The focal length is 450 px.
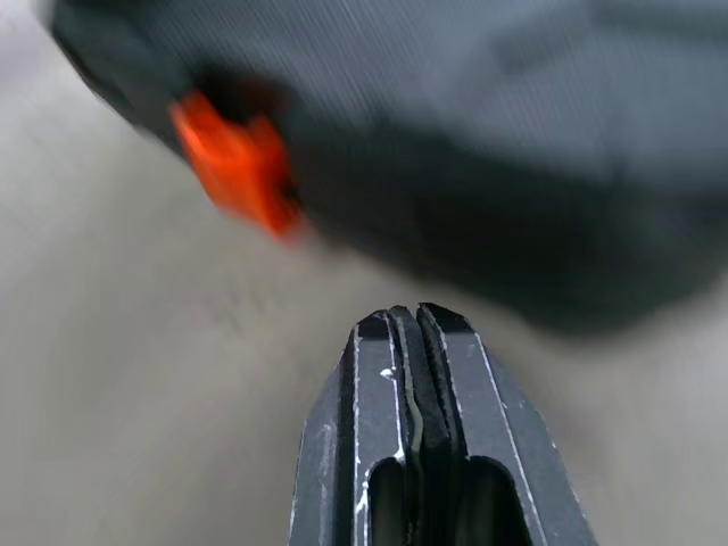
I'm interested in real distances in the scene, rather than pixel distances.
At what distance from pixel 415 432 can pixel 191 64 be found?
0.101 meters

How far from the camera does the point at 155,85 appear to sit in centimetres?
12.1

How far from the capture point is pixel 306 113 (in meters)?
0.094

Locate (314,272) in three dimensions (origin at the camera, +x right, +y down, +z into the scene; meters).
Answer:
(-0.016, -0.001, 0.161)

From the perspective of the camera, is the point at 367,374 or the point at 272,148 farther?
the point at 272,148

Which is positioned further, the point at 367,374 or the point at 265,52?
the point at 265,52

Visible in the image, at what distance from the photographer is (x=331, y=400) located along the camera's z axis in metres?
0.066

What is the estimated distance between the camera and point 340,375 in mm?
70

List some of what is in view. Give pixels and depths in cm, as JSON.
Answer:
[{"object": "latch", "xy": [232, 160], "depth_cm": 11.2}]

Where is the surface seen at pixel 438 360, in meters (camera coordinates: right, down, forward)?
(0.013, 0.013, 0.071)

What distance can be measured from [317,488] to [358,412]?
0.44 inches

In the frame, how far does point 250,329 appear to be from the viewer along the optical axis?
157mm

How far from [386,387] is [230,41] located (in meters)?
0.084

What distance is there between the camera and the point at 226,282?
168mm

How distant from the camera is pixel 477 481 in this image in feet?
0.191

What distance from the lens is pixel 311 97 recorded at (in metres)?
0.092

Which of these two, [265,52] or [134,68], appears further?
[134,68]
